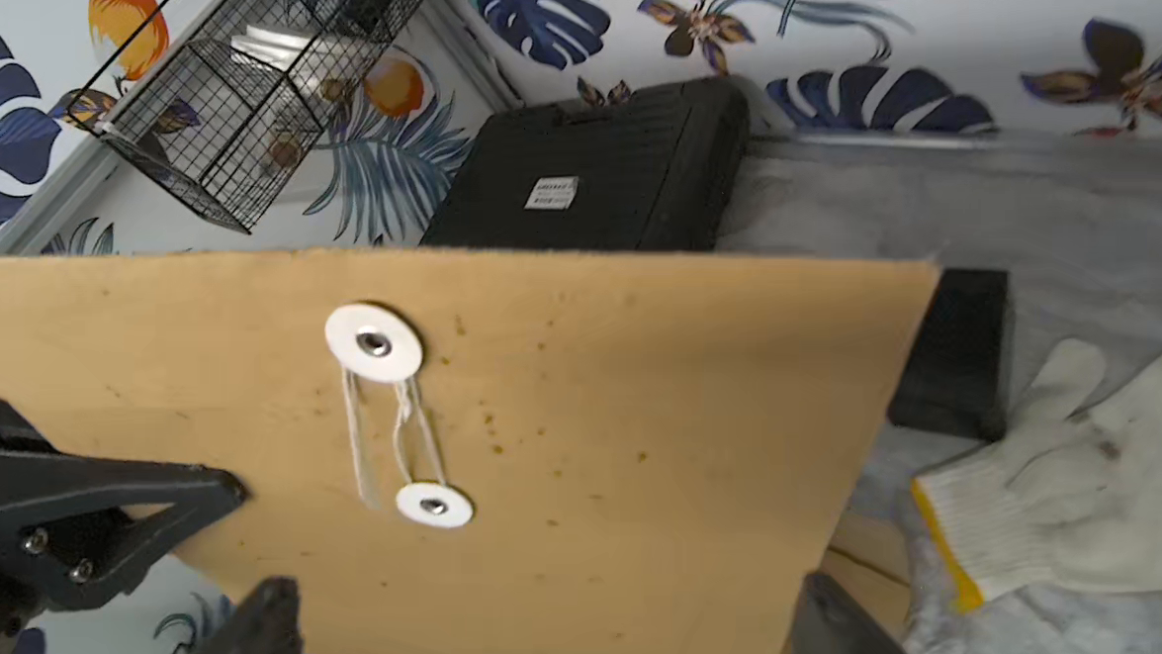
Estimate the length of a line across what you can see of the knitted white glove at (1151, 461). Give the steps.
Real size ≈ 12.4 cm
Edge pixels: (1149, 366), (1155, 590)
Apparent size = √((1155 - 1149)² + (590 - 366)²) = 224 px
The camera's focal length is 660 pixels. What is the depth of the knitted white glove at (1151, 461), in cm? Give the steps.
Distance = focal length × real size / apparent size = 660 × 12.4 / 224 = 36.5 cm
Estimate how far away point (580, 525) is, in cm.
21.5
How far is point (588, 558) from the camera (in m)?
0.231
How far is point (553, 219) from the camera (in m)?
0.708
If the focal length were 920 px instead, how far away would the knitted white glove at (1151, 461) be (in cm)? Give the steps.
Distance = focal length × real size / apparent size = 920 × 12.4 / 224 = 50.9 cm
